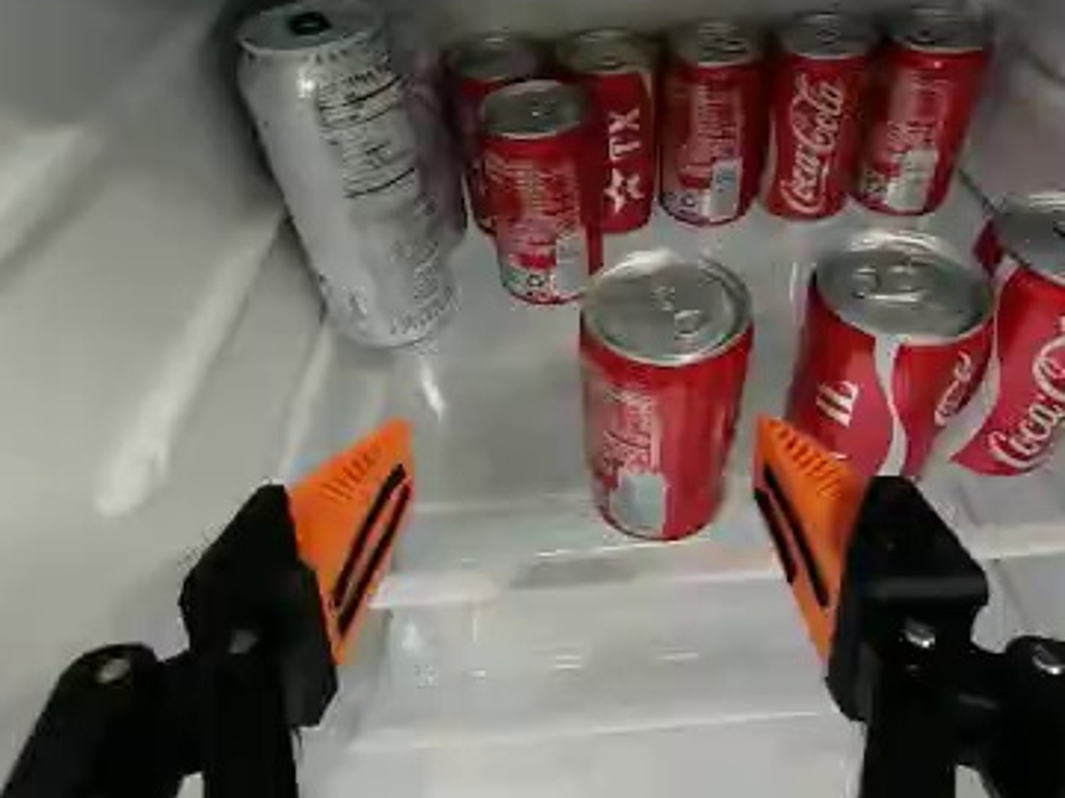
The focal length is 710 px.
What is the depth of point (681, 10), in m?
0.39
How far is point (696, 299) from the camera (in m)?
0.22
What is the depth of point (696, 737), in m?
0.54
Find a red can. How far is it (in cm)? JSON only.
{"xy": [667, 400], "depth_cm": 21.7}
